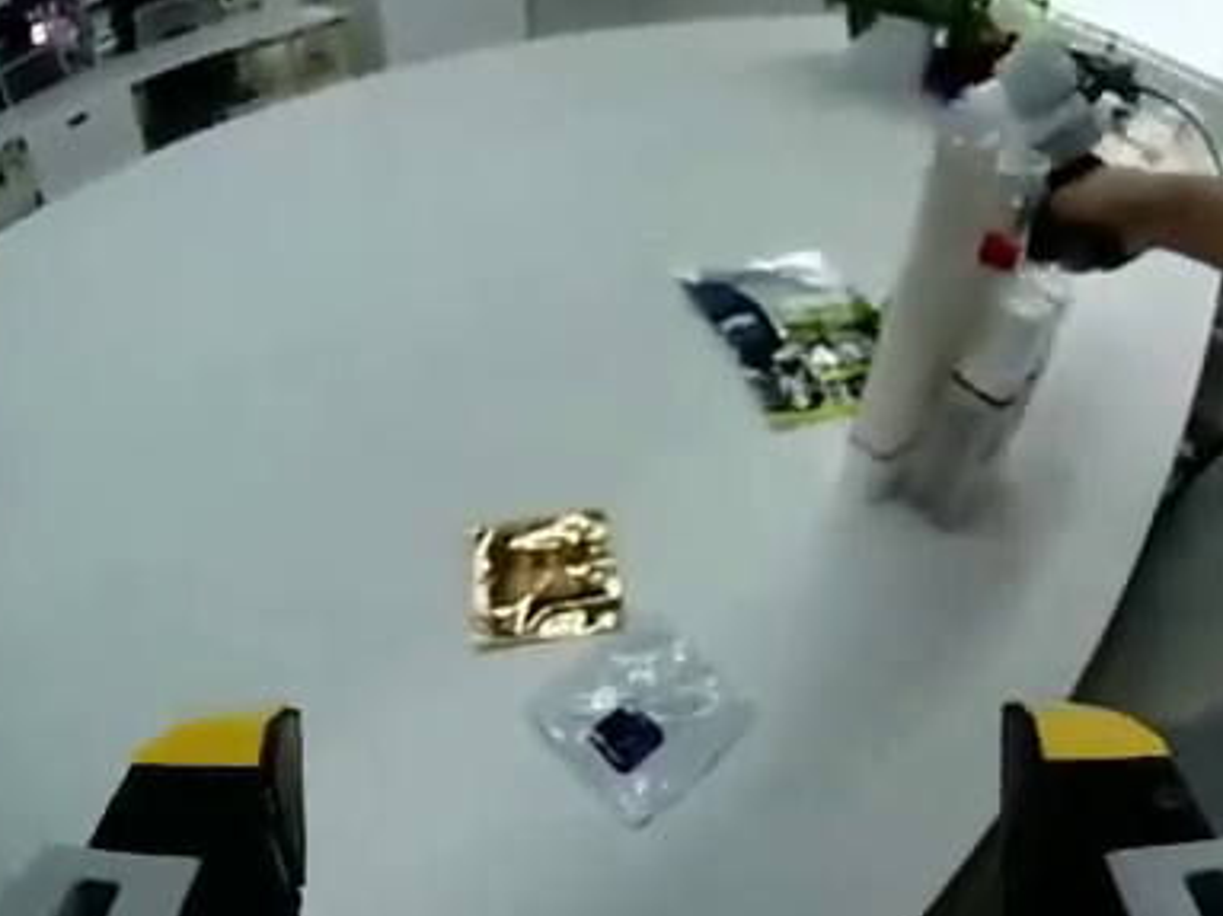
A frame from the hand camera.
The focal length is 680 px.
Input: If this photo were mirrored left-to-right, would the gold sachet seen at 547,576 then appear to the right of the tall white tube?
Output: yes
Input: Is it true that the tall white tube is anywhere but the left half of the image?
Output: yes
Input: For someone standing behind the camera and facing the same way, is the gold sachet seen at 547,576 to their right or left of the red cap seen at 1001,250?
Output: left
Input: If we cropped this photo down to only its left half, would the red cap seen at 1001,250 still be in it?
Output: no
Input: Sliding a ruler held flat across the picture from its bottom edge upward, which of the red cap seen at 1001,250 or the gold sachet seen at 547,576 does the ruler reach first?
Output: the gold sachet
